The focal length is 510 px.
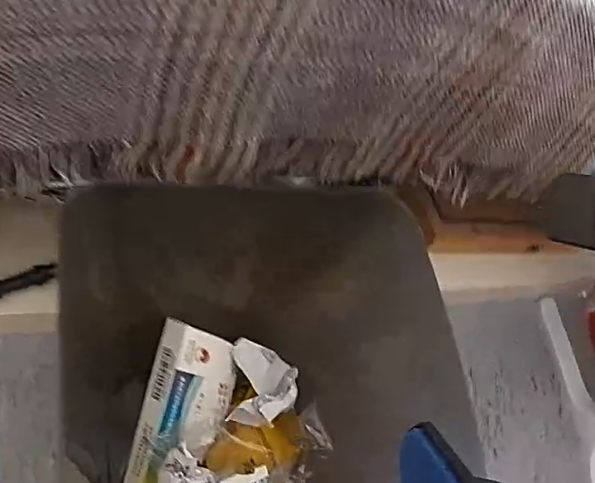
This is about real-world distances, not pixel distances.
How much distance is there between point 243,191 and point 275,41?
9.0 cm

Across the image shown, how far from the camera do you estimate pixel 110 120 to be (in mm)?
205

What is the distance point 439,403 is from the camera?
0.26 metres

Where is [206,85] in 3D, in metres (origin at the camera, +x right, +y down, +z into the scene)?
(-0.036, -0.065, 0.203)

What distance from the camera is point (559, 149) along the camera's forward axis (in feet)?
0.97

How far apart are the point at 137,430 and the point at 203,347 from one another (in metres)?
0.08

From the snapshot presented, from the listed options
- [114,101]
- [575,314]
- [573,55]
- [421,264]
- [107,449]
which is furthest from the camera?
[575,314]

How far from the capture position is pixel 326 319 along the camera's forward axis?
35.7 cm

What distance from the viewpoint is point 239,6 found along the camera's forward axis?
0.17 meters

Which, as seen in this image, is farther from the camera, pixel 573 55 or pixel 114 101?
pixel 573 55

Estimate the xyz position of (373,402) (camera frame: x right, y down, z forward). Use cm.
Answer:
(5.0, 9.9, 30.7)

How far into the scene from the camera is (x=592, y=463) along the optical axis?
1.699 feet

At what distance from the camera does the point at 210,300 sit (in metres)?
0.36

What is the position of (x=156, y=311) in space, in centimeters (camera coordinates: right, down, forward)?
(-10.1, 5.0, 35.3)

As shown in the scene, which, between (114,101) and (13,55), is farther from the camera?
(114,101)

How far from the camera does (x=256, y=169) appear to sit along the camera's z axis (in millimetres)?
260

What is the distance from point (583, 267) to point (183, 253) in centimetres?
58.0

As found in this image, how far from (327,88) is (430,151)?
85 millimetres

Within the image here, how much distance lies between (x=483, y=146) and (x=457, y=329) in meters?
0.32

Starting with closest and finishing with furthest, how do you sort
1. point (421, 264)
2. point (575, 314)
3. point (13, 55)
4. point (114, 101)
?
point (13, 55), point (114, 101), point (421, 264), point (575, 314)

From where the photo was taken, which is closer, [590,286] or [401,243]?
[401,243]

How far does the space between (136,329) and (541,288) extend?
1.698ft

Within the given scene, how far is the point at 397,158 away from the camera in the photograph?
0.28 m
